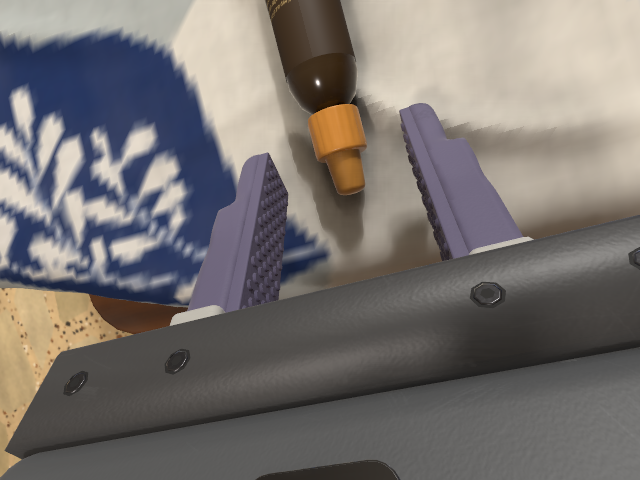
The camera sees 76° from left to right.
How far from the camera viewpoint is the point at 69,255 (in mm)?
200

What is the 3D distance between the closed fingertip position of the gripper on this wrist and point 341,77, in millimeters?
27

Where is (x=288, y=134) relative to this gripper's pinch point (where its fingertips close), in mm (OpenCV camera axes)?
(-21, -14, 26)

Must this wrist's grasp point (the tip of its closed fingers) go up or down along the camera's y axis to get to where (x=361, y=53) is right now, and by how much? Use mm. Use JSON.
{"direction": "up", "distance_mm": 45}

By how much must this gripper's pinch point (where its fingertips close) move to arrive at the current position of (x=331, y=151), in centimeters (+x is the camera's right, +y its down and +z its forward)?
(-0.3, -0.1, -0.1)

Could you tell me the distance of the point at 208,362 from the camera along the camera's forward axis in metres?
0.07

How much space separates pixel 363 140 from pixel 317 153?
18 millimetres

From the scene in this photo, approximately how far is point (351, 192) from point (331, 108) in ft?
0.10

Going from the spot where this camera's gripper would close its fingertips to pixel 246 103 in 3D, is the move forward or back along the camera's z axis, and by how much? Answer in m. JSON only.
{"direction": "forward", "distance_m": 0.028}

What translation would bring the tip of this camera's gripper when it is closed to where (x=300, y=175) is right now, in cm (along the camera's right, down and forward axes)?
(-1.5, 0.4, 2.6)

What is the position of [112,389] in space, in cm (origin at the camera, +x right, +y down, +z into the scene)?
(-3.5, 2.5, 6.9)

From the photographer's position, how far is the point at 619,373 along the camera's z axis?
1.76 inches

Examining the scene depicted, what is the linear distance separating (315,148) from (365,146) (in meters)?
0.02

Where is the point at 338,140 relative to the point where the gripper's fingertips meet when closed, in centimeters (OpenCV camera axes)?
(-0.1, -0.5, -0.2)

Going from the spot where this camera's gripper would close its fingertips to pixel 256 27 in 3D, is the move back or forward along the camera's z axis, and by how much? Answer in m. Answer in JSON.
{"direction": "forward", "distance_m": 0.026}

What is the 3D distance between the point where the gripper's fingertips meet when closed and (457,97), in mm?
54

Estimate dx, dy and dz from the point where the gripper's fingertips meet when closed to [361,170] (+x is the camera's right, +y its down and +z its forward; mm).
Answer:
(8, 5, 4)

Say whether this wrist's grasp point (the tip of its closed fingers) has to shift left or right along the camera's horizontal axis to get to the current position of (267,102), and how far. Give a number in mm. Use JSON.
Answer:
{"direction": "left", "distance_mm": 30}

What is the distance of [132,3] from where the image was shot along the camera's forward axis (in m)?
0.19

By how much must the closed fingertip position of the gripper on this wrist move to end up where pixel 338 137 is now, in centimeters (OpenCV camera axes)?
(-0.1, -0.6, -0.2)
